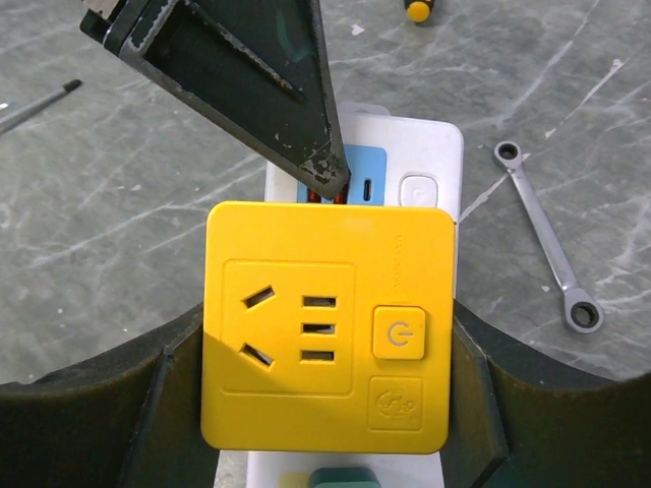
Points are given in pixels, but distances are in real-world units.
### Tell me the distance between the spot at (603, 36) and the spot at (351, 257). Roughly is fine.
0.35 m

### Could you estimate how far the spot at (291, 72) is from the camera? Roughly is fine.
0.15 m

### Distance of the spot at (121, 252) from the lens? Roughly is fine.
0.33 m

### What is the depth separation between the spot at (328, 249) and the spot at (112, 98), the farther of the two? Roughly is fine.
0.28 m

